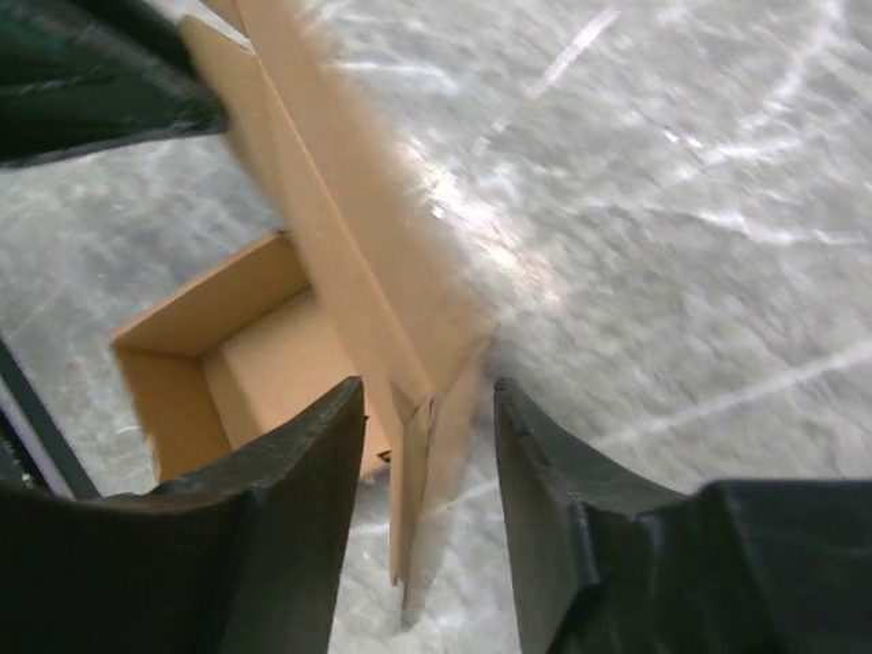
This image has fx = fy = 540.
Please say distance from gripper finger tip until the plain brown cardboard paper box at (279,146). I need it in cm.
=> Approx. 9.6 centimetres.
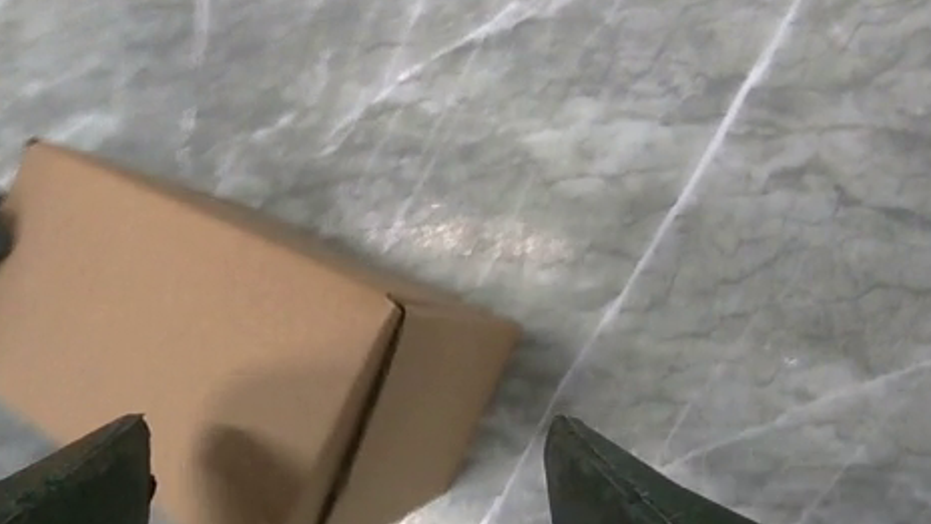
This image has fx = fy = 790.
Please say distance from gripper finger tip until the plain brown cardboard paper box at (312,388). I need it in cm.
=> Approx. 1.2 centimetres.
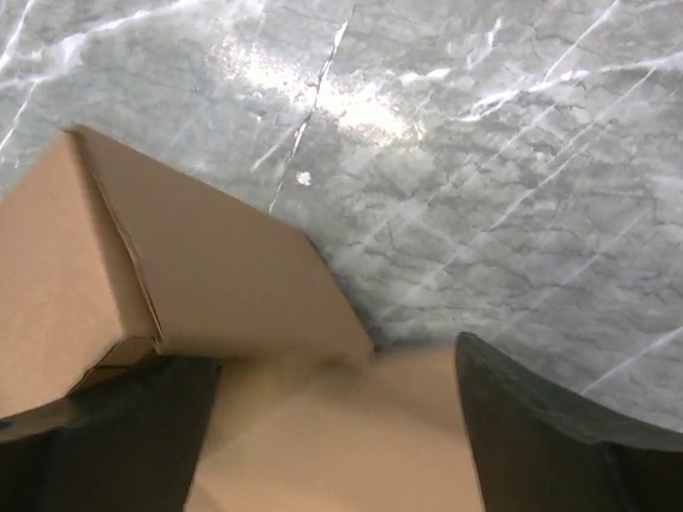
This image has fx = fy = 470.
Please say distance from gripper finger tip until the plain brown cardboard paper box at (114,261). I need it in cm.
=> Approx. 7.3 centimetres.
